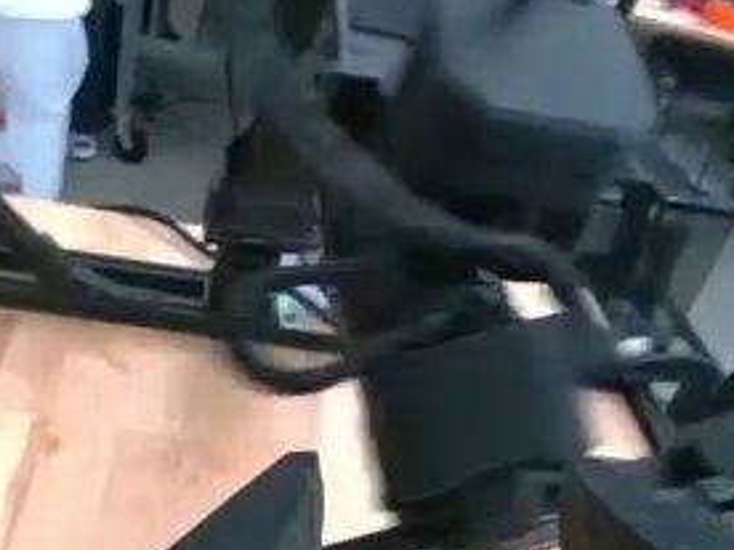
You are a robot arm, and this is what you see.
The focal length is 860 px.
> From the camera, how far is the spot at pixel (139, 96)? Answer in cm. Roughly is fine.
Maybe 301 centimetres.
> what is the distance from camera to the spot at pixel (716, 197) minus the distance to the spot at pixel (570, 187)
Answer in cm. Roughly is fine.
213 centimetres farther.
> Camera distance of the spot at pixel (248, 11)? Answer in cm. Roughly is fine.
Estimated at 23 centimetres.
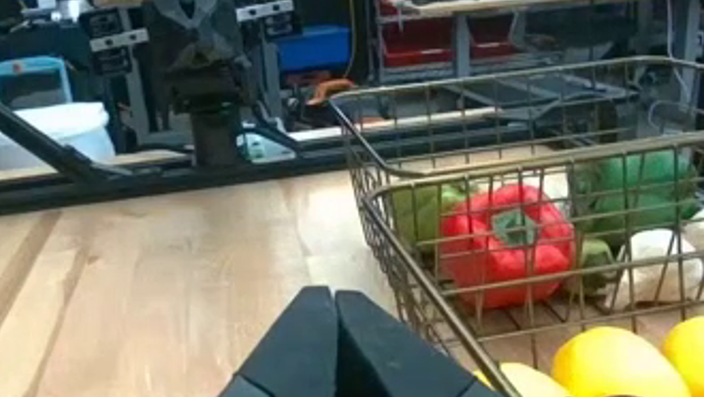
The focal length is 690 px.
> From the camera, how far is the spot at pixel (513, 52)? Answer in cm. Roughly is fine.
Maybe 385 centimetres.
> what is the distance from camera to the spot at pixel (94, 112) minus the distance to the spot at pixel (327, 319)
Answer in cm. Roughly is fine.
232 centimetres farther.
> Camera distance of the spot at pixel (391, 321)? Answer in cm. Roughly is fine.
Estimated at 9 centimetres.
